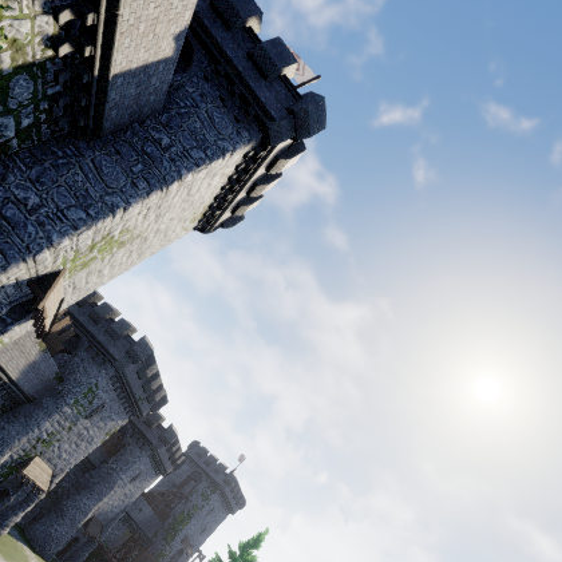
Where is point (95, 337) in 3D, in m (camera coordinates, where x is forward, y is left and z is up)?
(36.87, 15.84, -4.85)

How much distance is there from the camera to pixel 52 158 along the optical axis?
13.7 m

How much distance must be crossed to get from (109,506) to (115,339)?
26639mm

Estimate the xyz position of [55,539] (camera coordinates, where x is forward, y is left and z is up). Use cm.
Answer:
(4416, 2318, -2661)

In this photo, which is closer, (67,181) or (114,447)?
(67,181)

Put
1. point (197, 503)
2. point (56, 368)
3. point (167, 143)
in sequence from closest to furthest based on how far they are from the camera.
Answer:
point (167, 143) → point (56, 368) → point (197, 503)

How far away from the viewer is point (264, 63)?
17.8 metres

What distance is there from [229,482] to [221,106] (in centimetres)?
7063

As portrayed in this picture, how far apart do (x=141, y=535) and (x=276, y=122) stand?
224 feet

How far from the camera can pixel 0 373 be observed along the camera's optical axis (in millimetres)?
26670

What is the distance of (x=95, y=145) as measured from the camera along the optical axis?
1450cm

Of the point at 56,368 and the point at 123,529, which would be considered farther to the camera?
the point at 123,529

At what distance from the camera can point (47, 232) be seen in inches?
514

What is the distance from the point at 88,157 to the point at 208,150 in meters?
4.23

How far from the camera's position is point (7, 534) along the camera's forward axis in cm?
3826

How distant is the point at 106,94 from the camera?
12.7 m

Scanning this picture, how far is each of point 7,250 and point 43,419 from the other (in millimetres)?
25348

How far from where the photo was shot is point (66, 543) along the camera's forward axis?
4711cm

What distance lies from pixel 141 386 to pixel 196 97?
30.0 metres

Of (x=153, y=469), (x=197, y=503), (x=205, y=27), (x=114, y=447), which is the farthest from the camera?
(x=197, y=503)

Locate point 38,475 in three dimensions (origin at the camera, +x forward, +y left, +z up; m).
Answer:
(34.91, 19.68, -15.78)

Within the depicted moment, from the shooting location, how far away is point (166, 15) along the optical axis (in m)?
11.4

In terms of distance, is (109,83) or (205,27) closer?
(109,83)
